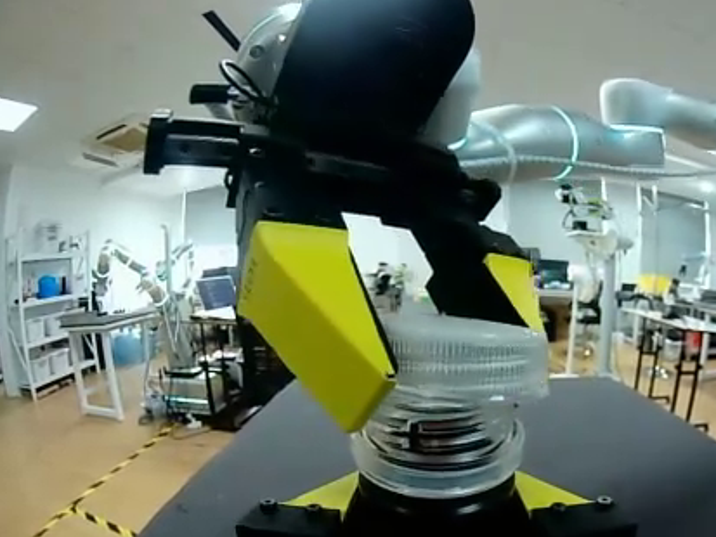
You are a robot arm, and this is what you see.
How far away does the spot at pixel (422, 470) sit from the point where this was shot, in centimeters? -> 6.9
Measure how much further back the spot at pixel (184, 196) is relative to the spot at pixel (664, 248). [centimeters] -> 131.9
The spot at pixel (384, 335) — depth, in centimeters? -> 7.2
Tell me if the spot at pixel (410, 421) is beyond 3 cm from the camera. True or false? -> true
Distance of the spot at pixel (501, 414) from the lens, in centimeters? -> 7.0
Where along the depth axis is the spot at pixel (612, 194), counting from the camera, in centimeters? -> 408.1
